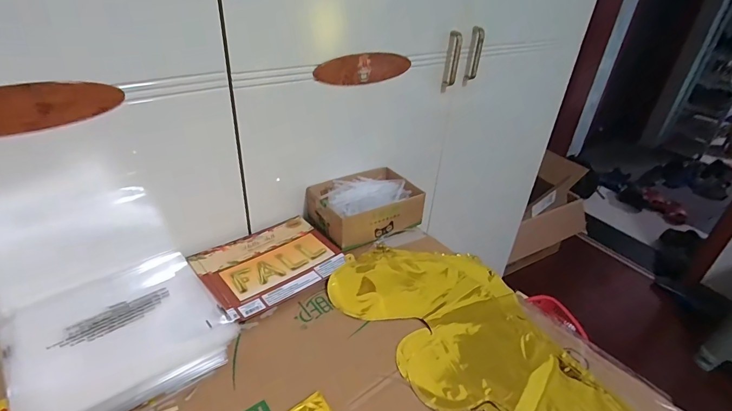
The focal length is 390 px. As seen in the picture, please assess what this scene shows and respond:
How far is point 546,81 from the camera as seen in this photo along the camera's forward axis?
1.059m

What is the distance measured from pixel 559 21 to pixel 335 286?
927 millimetres

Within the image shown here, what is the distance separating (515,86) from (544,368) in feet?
2.869

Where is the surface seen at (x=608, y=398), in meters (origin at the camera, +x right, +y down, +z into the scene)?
(0.299, 0.238, 0.477)

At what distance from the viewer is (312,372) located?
47.4 cm

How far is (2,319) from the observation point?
496 mm

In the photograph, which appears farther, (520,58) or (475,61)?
(520,58)

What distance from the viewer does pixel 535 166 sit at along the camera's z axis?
3.990 ft

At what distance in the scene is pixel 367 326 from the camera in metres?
0.540

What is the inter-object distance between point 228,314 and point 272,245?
0.161 metres

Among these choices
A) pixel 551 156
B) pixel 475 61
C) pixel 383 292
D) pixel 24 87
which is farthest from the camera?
pixel 551 156

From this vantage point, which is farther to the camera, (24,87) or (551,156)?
(551,156)

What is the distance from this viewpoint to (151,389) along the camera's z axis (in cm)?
44.1

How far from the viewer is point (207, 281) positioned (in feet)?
1.870

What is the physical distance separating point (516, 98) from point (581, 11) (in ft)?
0.852

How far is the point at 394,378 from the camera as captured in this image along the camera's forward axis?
472mm

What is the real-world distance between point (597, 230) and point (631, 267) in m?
0.346

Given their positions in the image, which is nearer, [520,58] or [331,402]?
[331,402]

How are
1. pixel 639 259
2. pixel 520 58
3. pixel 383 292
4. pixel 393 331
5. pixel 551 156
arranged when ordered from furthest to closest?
pixel 639 259
pixel 551 156
pixel 520 58
pixel 383 292
pixel 393 331

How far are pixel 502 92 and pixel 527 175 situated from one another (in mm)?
273

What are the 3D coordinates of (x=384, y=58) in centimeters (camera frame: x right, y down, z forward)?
(3.3, -25.8, 68.0)

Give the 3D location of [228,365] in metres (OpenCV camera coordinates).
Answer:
(-0.168, 0.197, 0.475)

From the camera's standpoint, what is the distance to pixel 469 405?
450 millimetres
